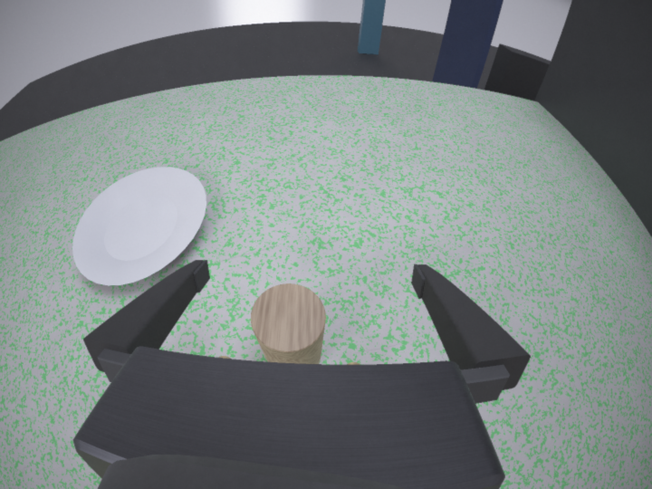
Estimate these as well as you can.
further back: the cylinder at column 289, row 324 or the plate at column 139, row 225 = The plate.
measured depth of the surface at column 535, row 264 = 25.0 cm.
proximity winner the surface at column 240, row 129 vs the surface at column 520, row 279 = The surface at column 520, row 279.
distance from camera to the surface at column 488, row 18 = 101.8 cm.
